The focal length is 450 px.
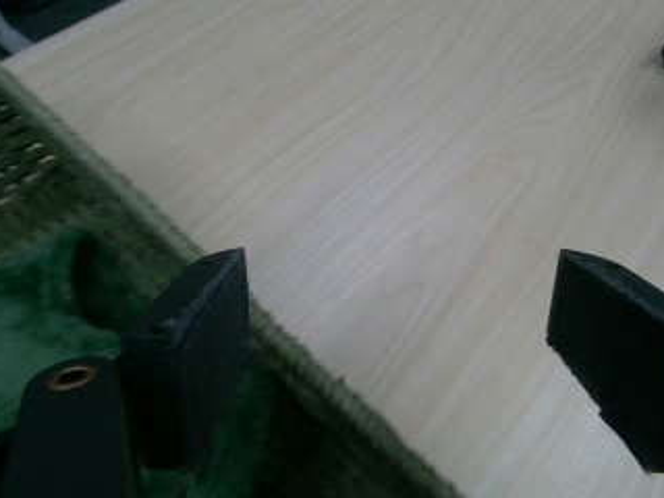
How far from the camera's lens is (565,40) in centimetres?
38.5

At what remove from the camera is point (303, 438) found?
22.1cm

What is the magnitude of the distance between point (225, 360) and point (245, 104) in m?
0.29

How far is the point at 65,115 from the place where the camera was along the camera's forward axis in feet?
1.12

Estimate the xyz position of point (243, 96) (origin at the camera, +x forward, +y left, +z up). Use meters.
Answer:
(0.350, 0.067, 0.117)

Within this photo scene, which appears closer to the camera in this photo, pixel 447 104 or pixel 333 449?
pixel 333 449

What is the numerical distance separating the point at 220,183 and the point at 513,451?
0.24 meters

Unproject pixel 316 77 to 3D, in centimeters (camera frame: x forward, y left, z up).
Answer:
(35.9, 1.2, 13.6)

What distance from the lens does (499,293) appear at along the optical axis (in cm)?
26.3

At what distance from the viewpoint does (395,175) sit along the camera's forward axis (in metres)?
0.31

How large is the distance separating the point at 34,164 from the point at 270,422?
0.738ft

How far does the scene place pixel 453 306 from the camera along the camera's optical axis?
260 mm

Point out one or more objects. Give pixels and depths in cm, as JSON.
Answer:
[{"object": "fuzzy green cloth", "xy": [15, 312], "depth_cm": 21.3}]

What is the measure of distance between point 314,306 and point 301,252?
0.04 metres

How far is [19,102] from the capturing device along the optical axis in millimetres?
183

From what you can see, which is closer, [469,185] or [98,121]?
[469,185]

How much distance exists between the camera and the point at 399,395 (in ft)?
0.77

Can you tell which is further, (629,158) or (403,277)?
(629,158)
